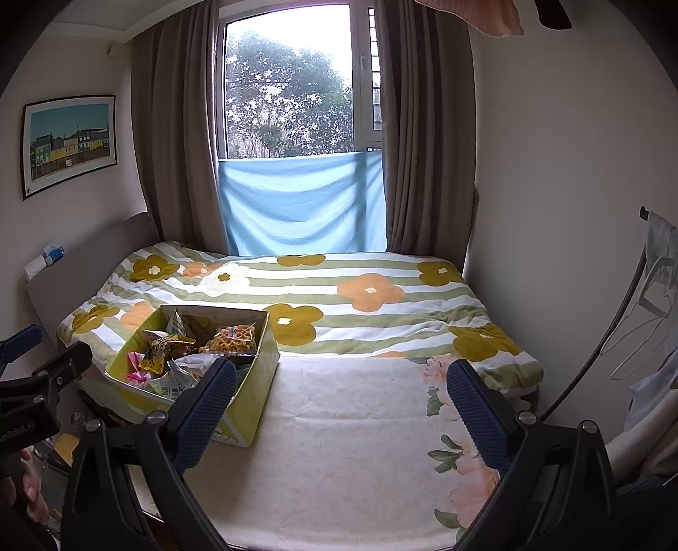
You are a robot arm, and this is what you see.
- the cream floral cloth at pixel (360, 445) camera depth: 385 millimetres
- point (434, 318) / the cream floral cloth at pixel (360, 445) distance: 701 millimetres
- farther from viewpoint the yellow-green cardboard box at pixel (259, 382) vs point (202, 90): Point (202, 90)
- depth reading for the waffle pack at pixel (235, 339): 446 millimetres
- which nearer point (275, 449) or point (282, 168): Point (275, 449)
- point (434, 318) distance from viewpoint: 977 millimetres
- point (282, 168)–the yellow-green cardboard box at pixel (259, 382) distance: 1450 millimetres
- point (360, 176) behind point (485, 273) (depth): 249 millimetres
